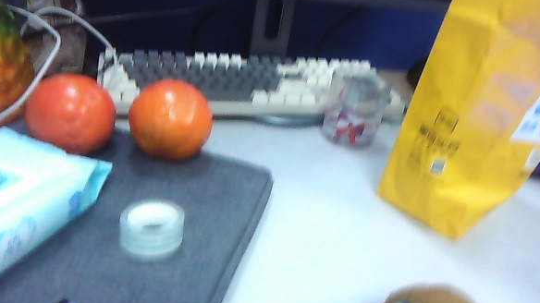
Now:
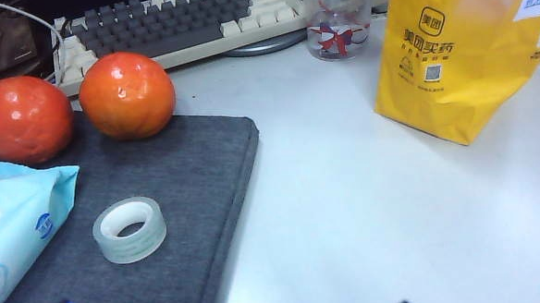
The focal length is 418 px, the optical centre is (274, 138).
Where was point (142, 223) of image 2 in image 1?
[163, 225]
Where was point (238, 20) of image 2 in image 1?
[268, 91]
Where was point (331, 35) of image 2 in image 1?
[346, 124]
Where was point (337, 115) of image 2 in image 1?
[342, 189]
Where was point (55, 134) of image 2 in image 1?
[98, 133]
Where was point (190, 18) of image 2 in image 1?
[226, 80]
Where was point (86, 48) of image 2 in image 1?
[130, 77]
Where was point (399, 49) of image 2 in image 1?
[412, 140]
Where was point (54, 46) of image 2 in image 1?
[100, 68]
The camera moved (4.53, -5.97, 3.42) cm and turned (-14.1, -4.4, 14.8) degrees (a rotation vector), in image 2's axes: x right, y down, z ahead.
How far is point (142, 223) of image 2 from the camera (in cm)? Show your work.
Same point in image 1: (163, 225)
Lens distortion: small
With the camera's turn undone = (163, 225) rotated by (14.1, 4.4, -14.8) degrees = (211, 142)
Parallax in y = 142 − 223 = -81 px
Pixels from centre = 142 − 138 = 4 px
Depth = (focal length × move down − pixels from centre × move ahead) ÷ parallax = (418 × (-5.97) − 4 × 3.42) ÷ (-81) = (-2495.46 − 13.68) ÷ (-81) = -2509.14 ÷ (-81) = 31.0 cm
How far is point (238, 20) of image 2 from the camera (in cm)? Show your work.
Same point in image 1: (268, 91)
Lens distortion: small
With the camera's turn undone = (268, 91) rotated by (14.1, 4.4, -14.8) degrees = (274, -18)
Parallax in y = -18 − 20 = -38 px
Pixels from centre = -18 − 138 = -156 px
Depth = (focal length × move down − pixels from centre × move ahead) ÷ parallax = (418 × (-5.97) − (-156) × 3.42) ÷ (-38) = (-2495.46 − (-533.52)) ÷ (-38) = -1961.94 ÷ (-38) = 51.6 cm
